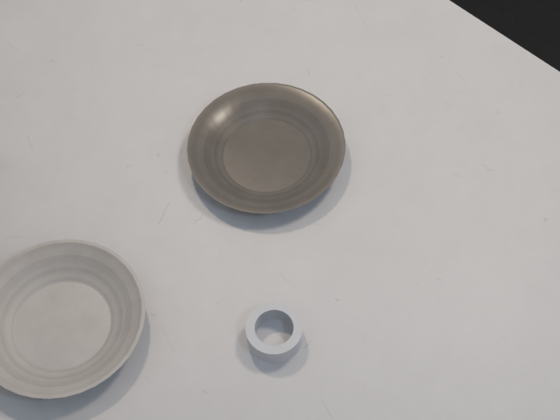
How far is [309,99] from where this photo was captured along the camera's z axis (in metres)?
0.934

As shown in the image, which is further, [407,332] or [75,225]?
[75,225]

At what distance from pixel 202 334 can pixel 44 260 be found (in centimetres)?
15.3

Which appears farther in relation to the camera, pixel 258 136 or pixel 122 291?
pixel 258 136

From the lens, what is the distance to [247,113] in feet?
3.082

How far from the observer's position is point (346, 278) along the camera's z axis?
85.6 cm

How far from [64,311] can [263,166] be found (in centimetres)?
22.1

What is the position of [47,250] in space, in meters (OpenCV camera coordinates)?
(-0.200, 0.035, 0.856)

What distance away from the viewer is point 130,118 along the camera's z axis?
0.951 metres

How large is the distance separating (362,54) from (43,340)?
1.352 ft

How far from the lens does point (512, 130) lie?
3.053ft

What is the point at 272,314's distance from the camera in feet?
2.721

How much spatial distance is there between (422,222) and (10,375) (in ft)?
1.224

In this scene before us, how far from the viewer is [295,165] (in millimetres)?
913

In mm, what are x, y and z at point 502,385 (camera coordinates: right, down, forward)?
(180, 141, 802)

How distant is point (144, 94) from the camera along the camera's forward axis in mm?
966

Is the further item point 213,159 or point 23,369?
point 213,159

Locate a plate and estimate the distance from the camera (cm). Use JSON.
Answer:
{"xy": [66, 318], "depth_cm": 84.0}
